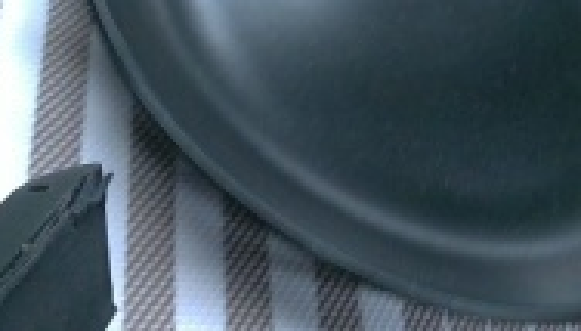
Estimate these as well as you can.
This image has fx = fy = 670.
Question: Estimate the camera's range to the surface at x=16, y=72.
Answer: The z-distance from the camera to the surface at x=16, y=72 is 16.6 cm.

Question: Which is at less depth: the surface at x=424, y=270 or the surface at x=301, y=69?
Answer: From the camera's viewpoint, the closer of the surface at x=424, y=270 and the surface at x=301, y=69 is the surface at x=424, y=270.

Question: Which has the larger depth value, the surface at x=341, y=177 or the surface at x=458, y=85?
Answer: Of the surface at x=341, y=177 and the surface at x=458, y=85, the one farther from the camera is the surface at x=458, y=85.

